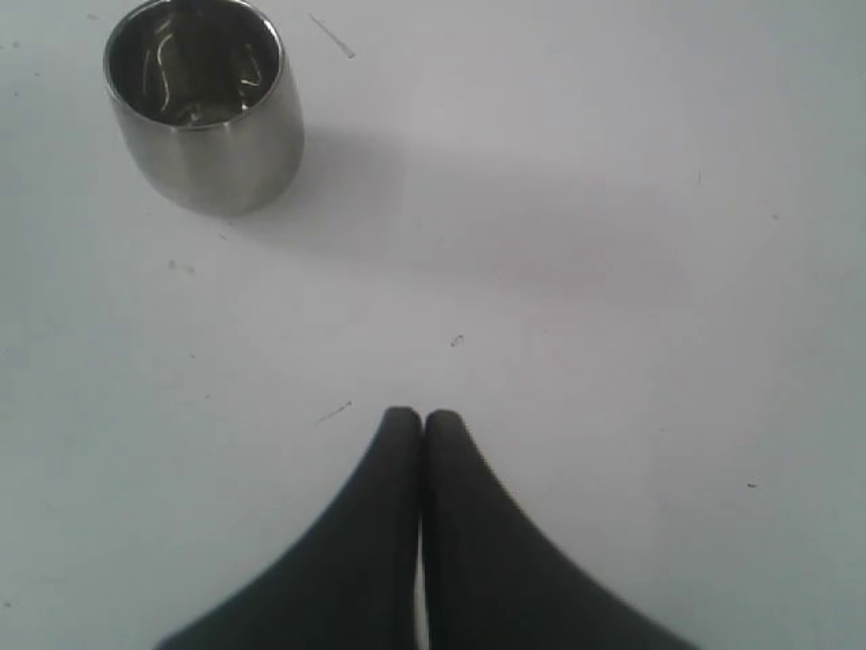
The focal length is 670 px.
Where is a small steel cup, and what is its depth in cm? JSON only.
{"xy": [203, 94], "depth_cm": 34.0}
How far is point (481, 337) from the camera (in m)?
0.32
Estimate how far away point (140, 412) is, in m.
0.30
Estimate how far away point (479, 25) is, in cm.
41.2
